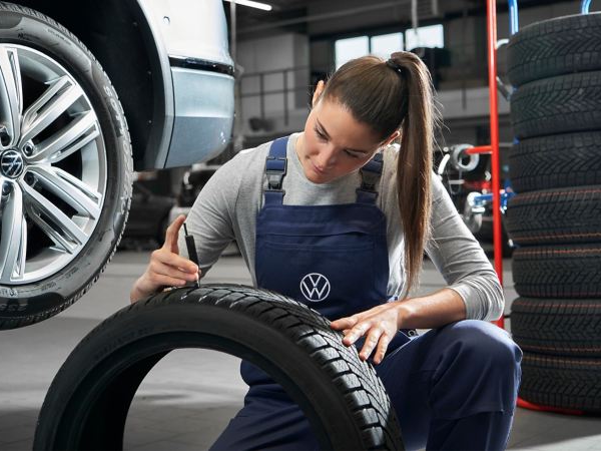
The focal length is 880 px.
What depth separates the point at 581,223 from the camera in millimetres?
2647

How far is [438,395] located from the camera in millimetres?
1463

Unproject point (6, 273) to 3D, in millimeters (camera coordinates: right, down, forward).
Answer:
(-614, 99, 1842)

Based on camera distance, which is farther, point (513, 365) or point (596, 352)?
point (596, 352)

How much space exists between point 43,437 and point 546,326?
1842mm

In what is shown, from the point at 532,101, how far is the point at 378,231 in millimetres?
1407

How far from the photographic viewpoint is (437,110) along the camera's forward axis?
1.59 metres

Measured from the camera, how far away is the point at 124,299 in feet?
20.7

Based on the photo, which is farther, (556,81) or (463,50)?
(463,50)

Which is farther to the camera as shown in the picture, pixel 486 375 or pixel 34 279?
pixel 34 279

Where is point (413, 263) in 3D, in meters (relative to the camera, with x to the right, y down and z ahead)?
(0.19, 0.06, 1.51)

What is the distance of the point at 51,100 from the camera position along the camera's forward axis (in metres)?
1.94

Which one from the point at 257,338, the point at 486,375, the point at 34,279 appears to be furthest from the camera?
the point at 34,279

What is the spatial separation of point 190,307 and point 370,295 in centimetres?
45

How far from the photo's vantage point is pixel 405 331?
5.28ft

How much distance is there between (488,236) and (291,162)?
8.32 meters

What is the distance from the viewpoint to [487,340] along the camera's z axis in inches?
55.2

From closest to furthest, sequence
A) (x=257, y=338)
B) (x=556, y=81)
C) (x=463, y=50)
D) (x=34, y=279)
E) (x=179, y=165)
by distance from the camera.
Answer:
(x=257, y=338)
(x=34, y=279)
(x=179, y=165)
(x=556, y=81)
(x=463, y=50)

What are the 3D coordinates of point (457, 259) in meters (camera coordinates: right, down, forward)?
(0.28, 0.06, 1.58)

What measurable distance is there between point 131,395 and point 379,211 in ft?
1.71

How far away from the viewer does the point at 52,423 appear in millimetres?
1246

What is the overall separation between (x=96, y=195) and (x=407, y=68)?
2.82 feet

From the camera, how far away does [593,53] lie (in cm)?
262
